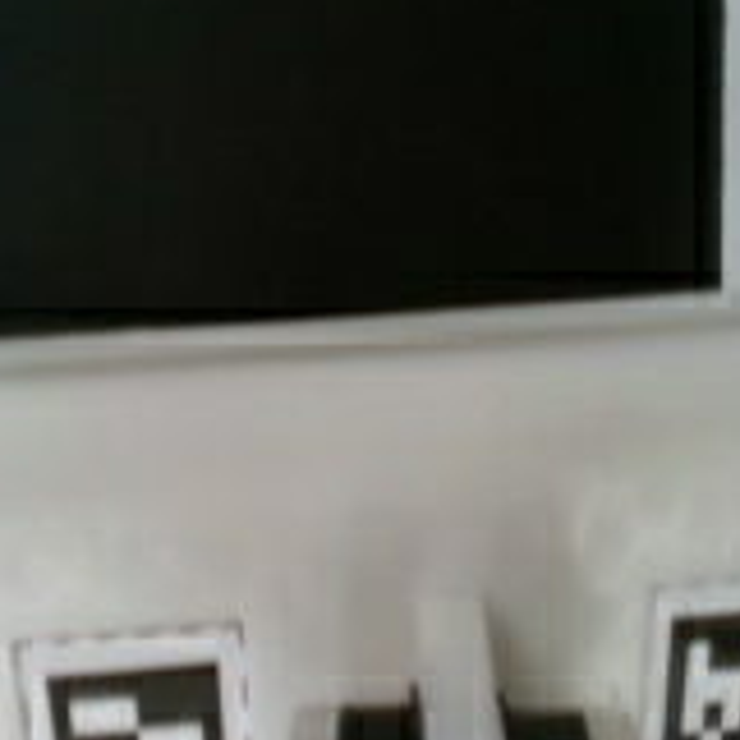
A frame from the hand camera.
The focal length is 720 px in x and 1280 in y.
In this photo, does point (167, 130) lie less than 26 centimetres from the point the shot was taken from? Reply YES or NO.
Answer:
YES.
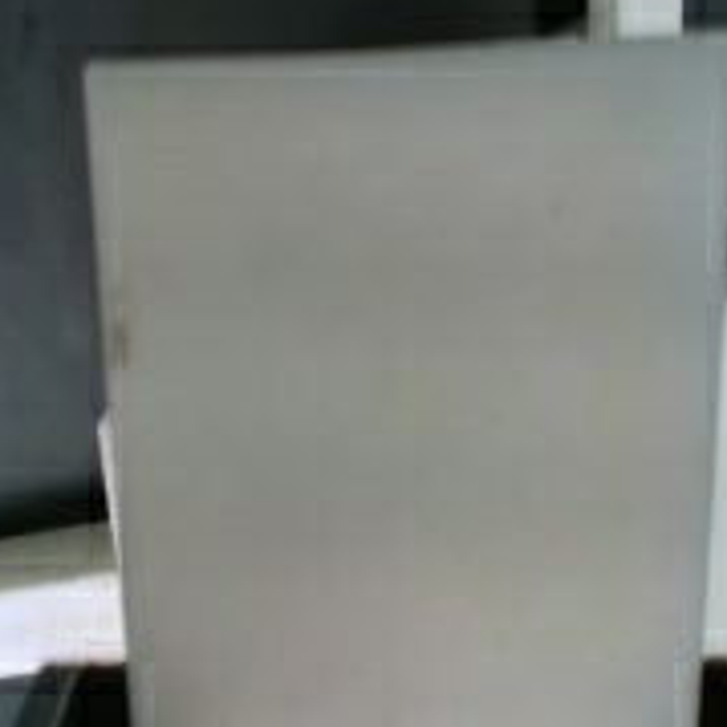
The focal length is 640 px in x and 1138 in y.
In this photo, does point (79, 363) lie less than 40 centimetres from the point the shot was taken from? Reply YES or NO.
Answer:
YES.
